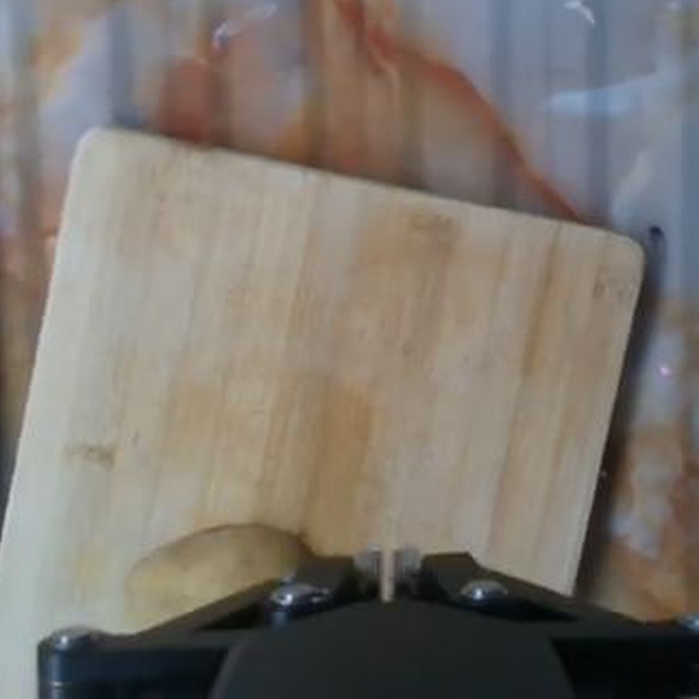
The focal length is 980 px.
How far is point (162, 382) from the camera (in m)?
0.404
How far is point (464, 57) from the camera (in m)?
0.415
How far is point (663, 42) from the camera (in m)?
0.416
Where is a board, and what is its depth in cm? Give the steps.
Location: (332, 340)
Edge pixels: (27, 408), (587, 516)
Apparent size = sqrt((587 - 27)^2 + (516 - 408)^2) = 570 px
Physical size ≈ 23.5 cm
Depth = focal length * physical size / apparent size = 980 * 23.5 / 570 = 40.4 cm
